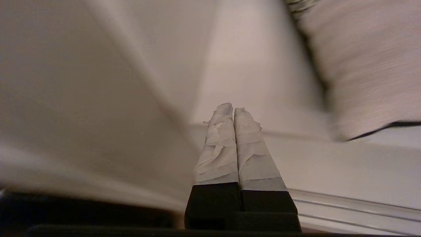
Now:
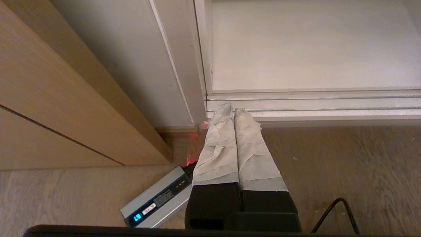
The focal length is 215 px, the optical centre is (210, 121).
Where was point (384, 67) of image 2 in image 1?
out of view
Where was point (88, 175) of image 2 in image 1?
out of view
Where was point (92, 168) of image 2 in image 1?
out of view
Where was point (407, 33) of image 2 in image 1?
out of view
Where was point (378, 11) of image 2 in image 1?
out of view
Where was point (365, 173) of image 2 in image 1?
out of view
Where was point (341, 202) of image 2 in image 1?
out of view
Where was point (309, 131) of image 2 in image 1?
out of view
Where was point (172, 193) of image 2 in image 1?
out of view
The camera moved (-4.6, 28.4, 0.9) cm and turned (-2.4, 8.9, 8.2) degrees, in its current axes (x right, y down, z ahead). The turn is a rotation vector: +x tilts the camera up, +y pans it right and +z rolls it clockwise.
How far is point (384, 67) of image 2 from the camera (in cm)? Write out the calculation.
Same point in image 1: out of view, so can't triangulate
Estimated depth ≈ 73.5 cm
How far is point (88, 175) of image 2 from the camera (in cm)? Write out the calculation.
Same point in image 1: out of view, so can't triangulate
Estimated depth ≈ 65.5 cm
